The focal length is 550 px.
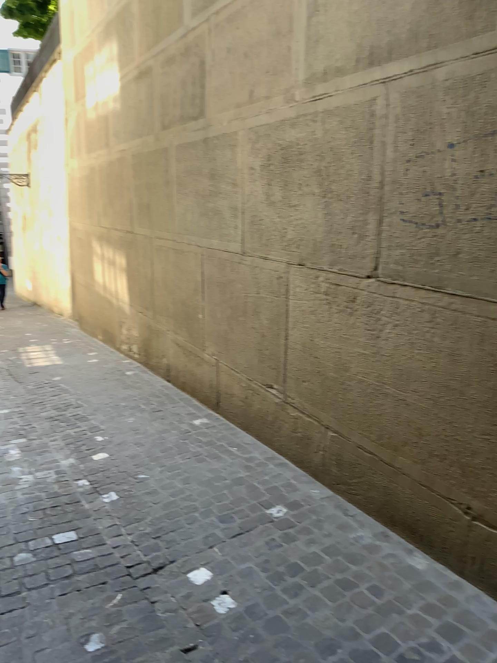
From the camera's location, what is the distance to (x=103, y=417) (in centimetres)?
467

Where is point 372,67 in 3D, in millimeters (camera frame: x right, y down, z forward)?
(565, -1202, 2529)

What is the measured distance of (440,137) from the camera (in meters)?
2.23

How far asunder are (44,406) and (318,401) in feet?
9.47

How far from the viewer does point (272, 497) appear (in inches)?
124

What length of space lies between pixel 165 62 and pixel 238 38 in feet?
4.79

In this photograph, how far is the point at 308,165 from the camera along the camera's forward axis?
10.0ft

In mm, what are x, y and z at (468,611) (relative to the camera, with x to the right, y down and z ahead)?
(863, 1109, 2172)

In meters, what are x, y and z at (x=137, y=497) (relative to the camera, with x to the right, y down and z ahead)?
(-0.66, 0.99, 3.26)

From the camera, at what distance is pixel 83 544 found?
2.80 meters

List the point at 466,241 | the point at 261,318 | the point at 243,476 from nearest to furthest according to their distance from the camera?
the point at 466,241
the point at 243,476
the point at 261,318

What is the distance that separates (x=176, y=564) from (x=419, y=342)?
1.53m

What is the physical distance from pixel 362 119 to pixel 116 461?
2.66 metres

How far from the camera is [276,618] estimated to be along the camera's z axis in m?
2.20

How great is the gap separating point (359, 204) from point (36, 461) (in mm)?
2783

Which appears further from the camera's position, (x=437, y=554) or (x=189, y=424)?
(x=189, y=424)

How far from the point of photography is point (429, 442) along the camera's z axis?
245cm

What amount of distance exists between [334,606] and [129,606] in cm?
85

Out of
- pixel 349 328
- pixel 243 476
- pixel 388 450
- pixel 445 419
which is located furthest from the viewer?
pixel 243 476

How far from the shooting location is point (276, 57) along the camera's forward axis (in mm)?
3234

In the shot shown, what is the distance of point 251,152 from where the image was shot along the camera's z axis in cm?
362

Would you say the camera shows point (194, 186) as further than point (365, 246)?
Yes

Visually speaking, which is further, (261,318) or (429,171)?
(261,318)
